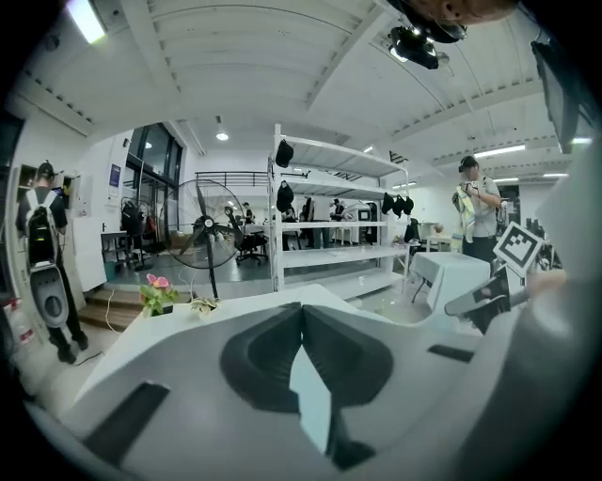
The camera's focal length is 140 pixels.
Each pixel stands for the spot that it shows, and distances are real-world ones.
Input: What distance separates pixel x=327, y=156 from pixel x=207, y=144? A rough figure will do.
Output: About 671 cm.
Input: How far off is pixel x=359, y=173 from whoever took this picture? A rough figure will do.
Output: About 214 cm.
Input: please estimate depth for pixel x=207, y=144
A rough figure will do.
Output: About 515 cm.
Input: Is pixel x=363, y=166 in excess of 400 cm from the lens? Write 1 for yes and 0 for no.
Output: 0
